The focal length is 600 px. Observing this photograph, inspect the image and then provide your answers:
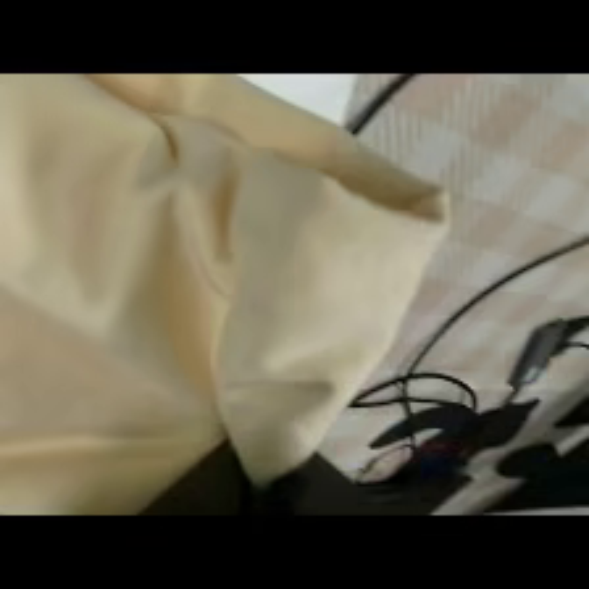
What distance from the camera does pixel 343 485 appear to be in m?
0.145

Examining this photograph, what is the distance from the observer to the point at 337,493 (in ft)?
0.473
